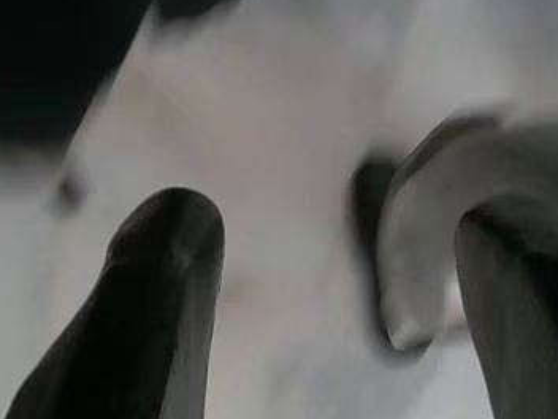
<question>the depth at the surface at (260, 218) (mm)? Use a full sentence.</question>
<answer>The range from the camera to the surface at (260, 218) is 599 mm.</answer>
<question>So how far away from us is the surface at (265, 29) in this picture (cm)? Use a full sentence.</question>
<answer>The z-distance from the camera to the surface at (265, 29) is 57.2 cm.</answer>
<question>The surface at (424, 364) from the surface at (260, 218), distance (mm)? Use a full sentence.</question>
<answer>The surface at (424, 364) and the surface at (260, 218) sit about 212 mm from each other.</answer>
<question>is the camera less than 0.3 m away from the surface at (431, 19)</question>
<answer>No</answer>
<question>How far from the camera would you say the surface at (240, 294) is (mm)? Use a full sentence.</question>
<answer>The estimated depth of the surface at (240, 294) from the camera is 610 mm.</answer>
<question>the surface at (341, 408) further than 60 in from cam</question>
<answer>No</answer>
